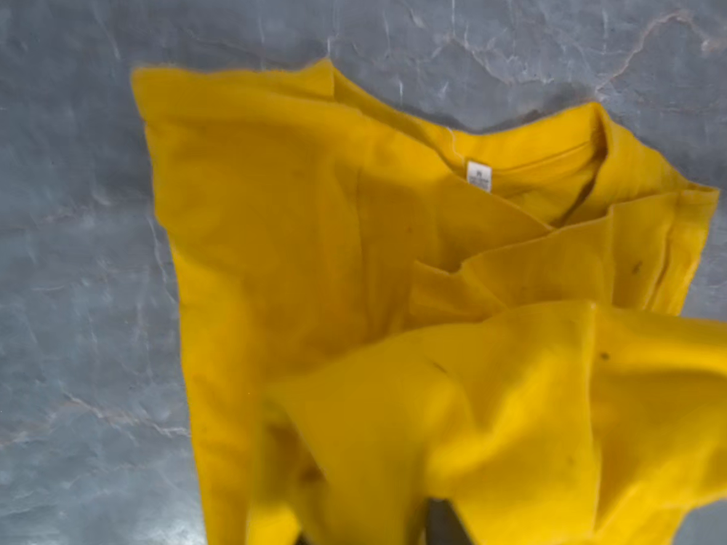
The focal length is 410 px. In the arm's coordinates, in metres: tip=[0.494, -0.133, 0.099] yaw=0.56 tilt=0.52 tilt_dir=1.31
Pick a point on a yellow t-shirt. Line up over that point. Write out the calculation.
Yellow t-shirt: at (349, 261)
Where the gripper would land: (381, 514)
Gap right in the image ≈ 0.016 m, after correcting for the viewing angle (in raw pixels, the point is left of the landing spot)
Gap up in the image ≈ 0.049 m
Image right, in the arm's axes = (cos(yaw), sin(yaw)) = (cos(0.56), sin(0.56)) = (0.847, 0.531)
Image up, in the arm's axes = (-sin(yaw), cos(yaw)) = (-0.531, 0.847)
Move = gap right × image right + gap up × image up = 0.016 × (0.847, 0.531) + 0.049 × (-0.531, 0.847) = (-0.012, 0.050) m
Goal = tip + move = (0.494, -0.133) + (-0.012, 0.050) = (0.482, -0.083) m
Distance to move = √((-0.012)² + 0.050²) = 0.051 m
Lined up to begin with (within 0.02 m)? 0.051 ≥ 0.02, so no
